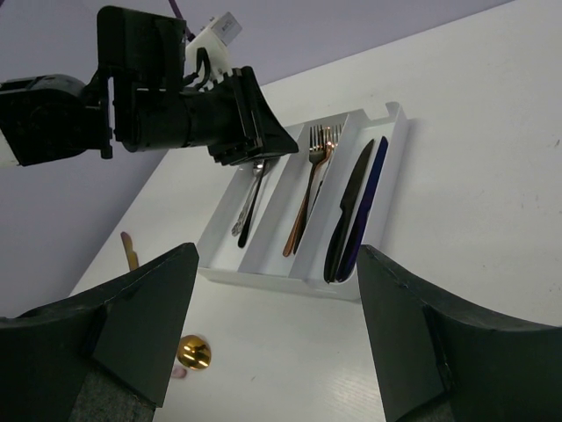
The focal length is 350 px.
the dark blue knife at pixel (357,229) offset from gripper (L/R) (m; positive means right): 0.08
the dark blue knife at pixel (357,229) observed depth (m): 0.39
